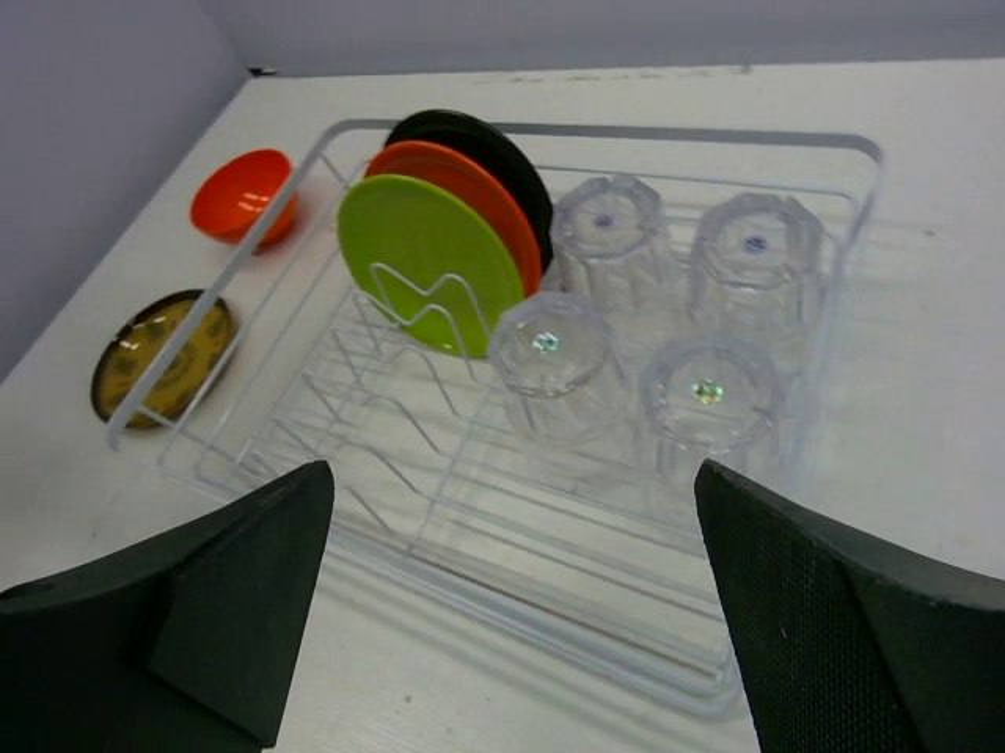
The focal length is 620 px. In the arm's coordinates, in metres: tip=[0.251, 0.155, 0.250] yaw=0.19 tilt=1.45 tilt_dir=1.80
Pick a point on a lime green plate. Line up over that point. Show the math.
Lime green plate: pixel (402, 223)
Where the gripper would land: (642, 639)
Offset right in the image ~ -0.114 m
Offset up in the image ~ 0.241 m
Image right, in the arm's axes = (cos(yaw), sin(yaw)) = (cos(0.19), sin(0.19)) = (0.982, 0.189)
Image up, in the arm's axes = (-sin(yaw), cos(yaw)) = (-0.189, 0.982)
Move = offset right * image right + offset up * image up = -0.114 * (0.982, 0.189) + 0.241 * (-0.189, 0.982) = (-0.157, 0.215) m
Target = tip + move = (0.251, 0.155) + (-0.157, 0.215) = (0.094, 0.370) m
Length of the move = sqrt((-0.157)**2 + 0.215**2) = 0.266 m
Lined up before moving (within 0.02 m)? 0.266 >= 0.02, so no
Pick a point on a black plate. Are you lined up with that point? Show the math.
Black plate: pixel (459, 132)
Where the gripper would land: (642, 639)
Offset right in the image ~ -0.068 m
Offset up in the image ~ 0.289 m
Image right, in the arm's axes = (cos(yaw), sin(yaw)) = (cos(0.19), sin(0.19)) = (0.982, 0.189)
Image up, in the arm's axes = (-sin(yaw), cos(yaw)) = (-0.189, 0.982)
Move = offset right * image right + offset up * image up = -0.068 * (0.982, 0.189) + 0.289 * (-0.189, 0.982) = (-0.121, 0.271) m
Target = tip + move = (0.251, 0.155) + (-0.121, 0.271) = (0.130, 0.426) m
Length of the move = sqrt((-0.121)**2 + 0.271**2) = 0.297 m
Lined up (within 0.02 m)? 0.297 >= 0.02, so no
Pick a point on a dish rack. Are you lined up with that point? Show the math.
Dish rack: pixel (445, 510)
Where the gripper would land: (642, 639)
Offset right in the image ~ -0.123 m
Offset up in the image ~ 0.089 m
Image right, in the arm's axes = (cos(yaw), sin(yaw)) = (cos(0.19), sin(0.19)) = (0.982, 0.189)
Image up, in the arm's axes = (-sin(yaw), cos(yaw)) = (-0.189, 0.982)
Move = offset right * image right + offset up * image up = -0.123 * (0.982, 0.189) + 0.089 * (-0.189, 0.982) = (-0.138, 0.064) m
Target = tip + move = (0.251, 0.155) + (-0.138, 0.064) = (0.113, 0.219) m
Length of the move = sqrt((-0.138)**2 + 0.064**2) = 0.152 m
Lined up (within 0.02 m)? 0.152 >= 0.02, so no
